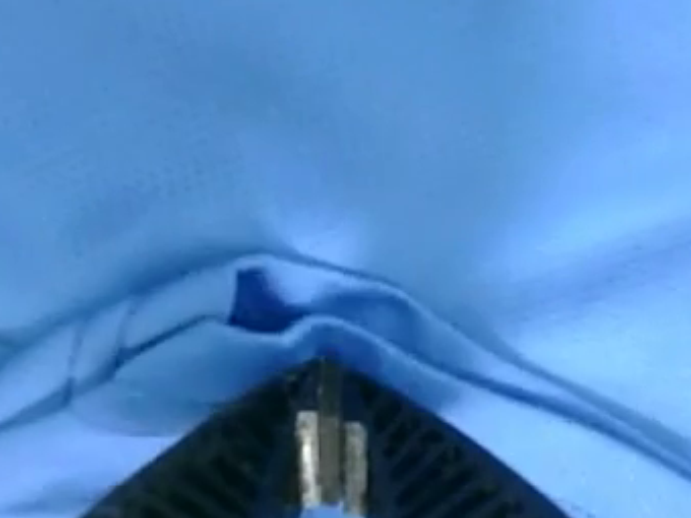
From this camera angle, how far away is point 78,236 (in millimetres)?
130

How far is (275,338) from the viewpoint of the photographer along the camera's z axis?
0.129 meters

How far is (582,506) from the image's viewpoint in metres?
0.138

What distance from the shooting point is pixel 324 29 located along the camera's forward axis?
0.387ft

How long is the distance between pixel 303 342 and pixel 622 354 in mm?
45

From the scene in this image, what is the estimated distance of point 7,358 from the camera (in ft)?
0.442

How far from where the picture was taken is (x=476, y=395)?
131 mm

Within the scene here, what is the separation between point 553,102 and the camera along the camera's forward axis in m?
0.118

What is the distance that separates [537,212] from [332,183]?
0.028 m

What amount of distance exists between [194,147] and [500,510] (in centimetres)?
6.1

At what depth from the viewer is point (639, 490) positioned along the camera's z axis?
0.136 metres

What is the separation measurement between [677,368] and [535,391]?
0.067ft

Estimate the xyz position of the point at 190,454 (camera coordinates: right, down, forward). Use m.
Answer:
(-0.018, 0.022, 0.107)

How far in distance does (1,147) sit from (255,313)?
0.135ft

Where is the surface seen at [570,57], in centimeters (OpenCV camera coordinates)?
(2.9, -2.6, 11.6)

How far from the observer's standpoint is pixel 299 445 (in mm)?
117

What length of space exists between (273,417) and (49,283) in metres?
0.040

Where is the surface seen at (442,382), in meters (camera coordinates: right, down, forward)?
(0.014, 0.018, 0.131)
